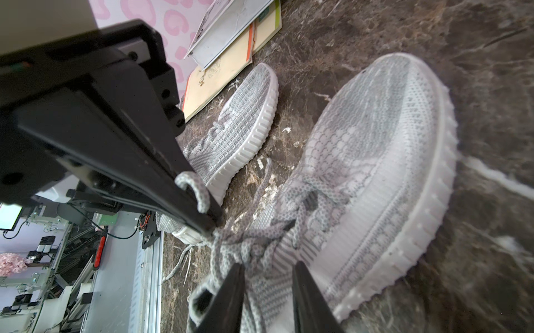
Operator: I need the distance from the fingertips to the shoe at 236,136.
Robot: approximately 16.0cm
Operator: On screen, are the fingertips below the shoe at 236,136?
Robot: yes
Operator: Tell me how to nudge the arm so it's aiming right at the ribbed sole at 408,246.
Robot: 7.5cm right and 0.9cm up
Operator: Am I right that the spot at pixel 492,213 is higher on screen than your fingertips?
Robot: yes
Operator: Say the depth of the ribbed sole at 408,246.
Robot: approximately 9.8cm
